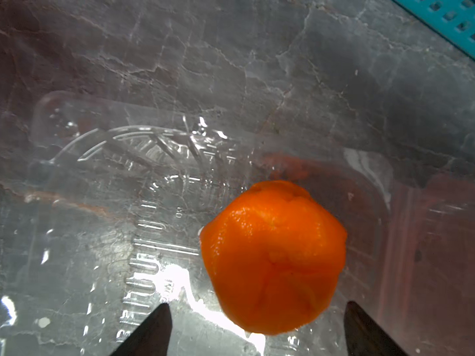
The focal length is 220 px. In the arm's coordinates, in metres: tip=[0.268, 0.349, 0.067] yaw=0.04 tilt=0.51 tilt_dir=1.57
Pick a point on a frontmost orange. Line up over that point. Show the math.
Frontmost orange: at (274, 242)
Spot straight below the gripper: (255, 311)
Gap right in the picture ≈ 0.008 m
Gap up in the picture ≈ 0.031 m
Picture right, in the arm's axes = (cos(yaw), sin(yaw)) = (cos(0.04), sin(0.04)) = (0.999, 0.040)
Picture up, in the arm's axes = (-sin(yaw), cos(yaw)) = (-0.040, 0.999)
Move = gap right × picture right + gap up × picture up = 0.008 × (0.999, 0.040) + 0.031 × (-0.040, 0.999) = (0.007, 0.031) m
Goal = tip + move = (0.268, 0.349) + (0.007, 0.031) = (0.275, 0.380) m
Distance to move = √(0.007² + 0.031²) = 0.032 m
Lined up to begin with (within 0.02 m)? 0.032 ≥ 0.02, so no
